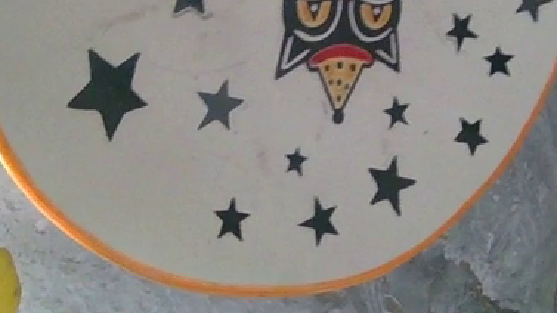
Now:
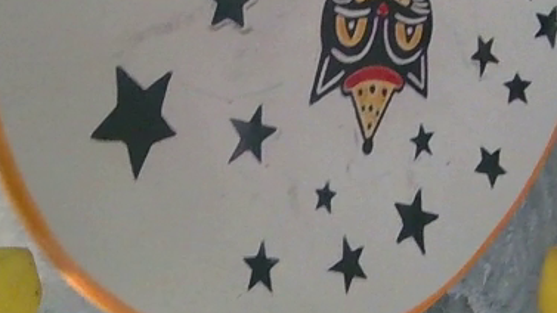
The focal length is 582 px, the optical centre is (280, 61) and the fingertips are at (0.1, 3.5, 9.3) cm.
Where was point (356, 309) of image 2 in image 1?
[327, 260]
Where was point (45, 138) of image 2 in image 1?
[26, 107]
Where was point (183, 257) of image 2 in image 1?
[156, 207]
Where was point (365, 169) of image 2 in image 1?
[336, 137]
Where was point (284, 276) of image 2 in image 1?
[254, 228]
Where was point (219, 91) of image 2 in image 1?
[185, 69]
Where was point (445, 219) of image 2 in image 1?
[423, 184]
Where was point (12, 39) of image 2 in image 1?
out of view
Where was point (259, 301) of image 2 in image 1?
[229, 248]
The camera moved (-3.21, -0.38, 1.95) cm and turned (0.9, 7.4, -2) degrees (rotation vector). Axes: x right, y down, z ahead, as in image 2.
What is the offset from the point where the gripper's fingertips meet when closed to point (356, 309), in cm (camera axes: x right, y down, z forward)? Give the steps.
Match in image 1: (327, 260)
Lens distortion: small
Without the rotation = (327, 260) rotated by (-0.9, -7.4, 2) degrees = (245, 270)
Shift in x = 245 - 356 = -111 px
Pixels from centre = 245 - 280 = -35 px
Depth = (focal length · move right - pixels from centre · move ahead) / shift = (582 · (-3.21) - (-35) · 1.95) / (-111) = (-1868.22 - (-68.25)) / (-111) = -1799.97 / (-111) = 16.2 cm
Right of the camera = (x - centre x) · depth / focal length = (356 - 280) · 16.2 / 582 = 2.1 cm
Down from the camera = (y - centre y) · depth / focal length = (309 - 61) · 16.2 / 582 = 6.9 cm
From the fingertips = (right, down, depth) - fingertips = (2.1, 6.9, 16.2) - (0.1, 3.5, 9.3) = (2.0, 3.4, 6.9) cm
Would the fingertips close on that exact spot? no
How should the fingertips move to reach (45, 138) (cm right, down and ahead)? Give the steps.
Match in image 1: (26, 107)
Lens distortion: small
Without the rotation = (26, 107) rotated by (-0.9, -7.4, 2) degrees = (-72, 109)
Shift in x = -72 - 45 = -117 px
Pixels from centre = -72 - 280 = -352 px
Depth = (focal length · move right - pixels from centre · move ahead) / shift = (582 · (-3.21) - (-352) · 1.95) / (-117) = (-1868.22 - (-686.4)) / (-117) = -1181.82 / (-117) = 10.1 cm
Right of the camera = (x - centre x) · depth / focal length = (45 - 280) · 10.1 / 582 = -4.1 cm
Down from the camera = (y - centre y) · depth / focal length = (138 - 61) · 10.1 / 582 = 1.3 cm
From the fingertips = (right, down, depth) - fingertips = (-4.1, 1.3, 10.1) - (0.1, 3.5, 9.3) = (-4.2, -2.2, 0.8) cm
Would the fingertips close on that exact spot? no
